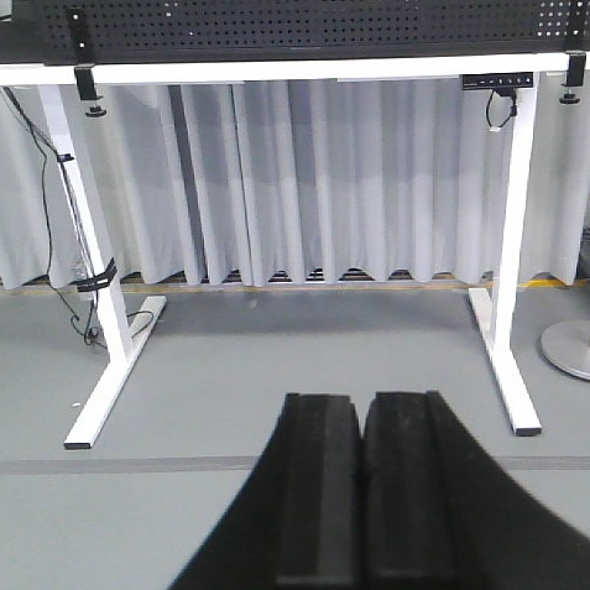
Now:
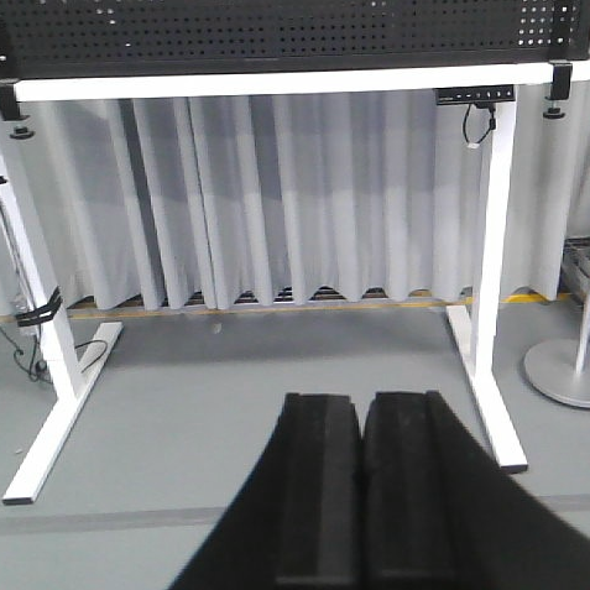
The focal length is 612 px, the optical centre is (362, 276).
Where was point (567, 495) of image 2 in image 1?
[578, 456]
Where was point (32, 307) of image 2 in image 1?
[91, 274]
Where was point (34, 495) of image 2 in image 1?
[91, 441]
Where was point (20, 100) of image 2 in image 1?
[96, 82]
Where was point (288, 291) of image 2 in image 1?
[319, 271]
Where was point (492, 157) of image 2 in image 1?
[513, 143]
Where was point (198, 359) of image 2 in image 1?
[236, 330]
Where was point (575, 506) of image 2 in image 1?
[586, 466]
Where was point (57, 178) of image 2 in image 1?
[110, 161]
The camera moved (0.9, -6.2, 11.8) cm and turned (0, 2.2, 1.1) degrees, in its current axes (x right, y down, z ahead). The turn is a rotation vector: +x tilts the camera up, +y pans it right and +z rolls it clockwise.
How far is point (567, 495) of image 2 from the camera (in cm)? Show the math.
Same point in image 1: (578, 456)
Lens distortion: small
Corrected for the turn = (578, 456) rotated by (0, -2.2, -1.1) degrees = (555, 450)
Shift in y = 450 - 495 = -45 px
Pixels from centre = 450 - 276 = 174 px
Depth = (focal length * move down - pixels from centre * move ahead) / shift = (612 * (-6.2) - 174 * 11.8) / (-45) = (-3794.4 - 2053.2) / (-45) = -5847.6 / (-45) = 129.9 cm
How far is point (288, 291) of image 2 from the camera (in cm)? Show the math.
Same point in image 1: (319, 271)
Lens distortion: small
Corrected for the turn = (319, 271) rotated by (0, -2.2, -1.1) degrees = (295, 272)
Shift in y = 272 - 291 = -19 px
Pixels from centre = 272 - 276 = -4 px
Depth = (focal length * move down - pixels from centre * move ahead) / shift = (612 * (-6.2) - (-4) * 11.8) / (-19) = (-3794.4 - (-47.2)) / (-19) = -3747.2 / (-19) = 197.2 cm
